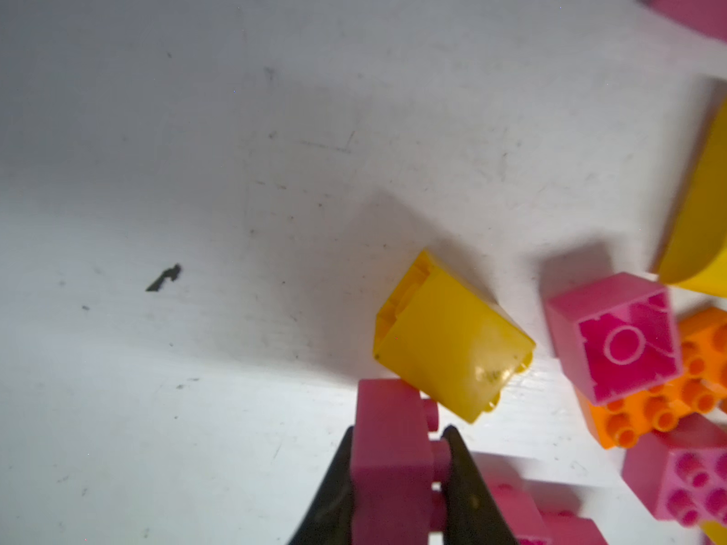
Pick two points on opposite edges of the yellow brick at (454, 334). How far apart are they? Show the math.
True span ≈ 3.2 cm
Opposite edges: (413, 385), (483, 299)
Span in the image = sqrt((483 - 413)^2 + (385 - 299)^2) = 111 px
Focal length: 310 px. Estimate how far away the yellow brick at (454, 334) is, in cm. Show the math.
Distance from the camera = focal length * true span / span in the image = 310 * 3.2 / 111 = 8.9 cm
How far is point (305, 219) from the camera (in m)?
0.111
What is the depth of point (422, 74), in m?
0.103
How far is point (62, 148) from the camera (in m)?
0.103
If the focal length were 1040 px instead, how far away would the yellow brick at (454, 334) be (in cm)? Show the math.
Distance from the camera = focal length * true span / span in the image = 1040 * 3.2 / 111 = 30.0 cm
